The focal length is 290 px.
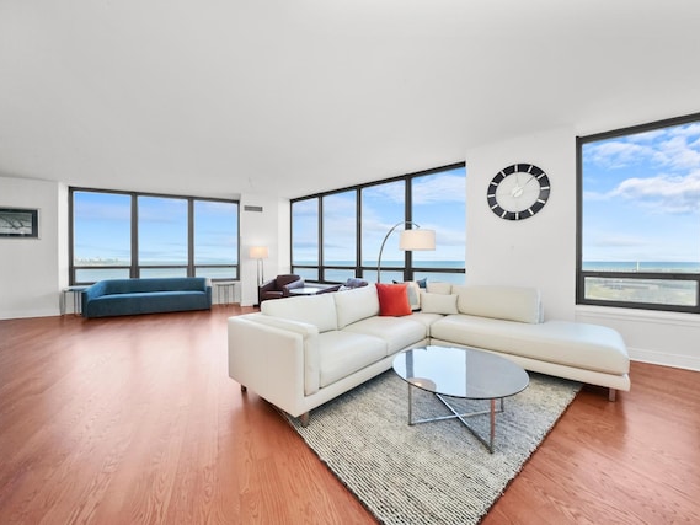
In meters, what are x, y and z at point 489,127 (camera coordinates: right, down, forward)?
(1.62, -1.56, 3.23)

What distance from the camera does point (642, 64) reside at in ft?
6.85

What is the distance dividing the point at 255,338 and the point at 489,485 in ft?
5.59

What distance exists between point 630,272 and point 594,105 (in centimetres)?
190

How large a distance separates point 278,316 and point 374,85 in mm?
2147

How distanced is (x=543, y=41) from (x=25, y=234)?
8145 millimetres

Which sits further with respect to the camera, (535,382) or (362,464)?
(535,382)

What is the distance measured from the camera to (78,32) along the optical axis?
6.43ft

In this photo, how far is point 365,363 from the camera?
2.39 metres

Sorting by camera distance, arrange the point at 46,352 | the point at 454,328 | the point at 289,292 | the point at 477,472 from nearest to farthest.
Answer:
the point at 477,472, the point at 454,328, the point at 46,352, the point at 289,292

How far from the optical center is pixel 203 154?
4.28 metres

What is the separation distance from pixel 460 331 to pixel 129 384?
3142mm

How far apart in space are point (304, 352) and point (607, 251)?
370cm

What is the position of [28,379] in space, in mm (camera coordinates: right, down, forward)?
(-2957, 1083, 2866)

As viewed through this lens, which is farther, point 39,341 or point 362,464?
point 39,341

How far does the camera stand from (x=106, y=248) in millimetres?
6482

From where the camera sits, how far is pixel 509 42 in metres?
1.89

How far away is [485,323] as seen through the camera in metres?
2.91

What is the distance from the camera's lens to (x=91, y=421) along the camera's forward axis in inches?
83.9

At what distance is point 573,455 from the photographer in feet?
5.23

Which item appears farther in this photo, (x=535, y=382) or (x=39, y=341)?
(x=39, y=341)

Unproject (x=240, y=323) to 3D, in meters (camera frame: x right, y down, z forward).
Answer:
(-0.86, 0.49, 2.37)

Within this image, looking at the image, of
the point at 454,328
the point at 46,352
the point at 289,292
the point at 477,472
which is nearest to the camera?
the point at 477,472
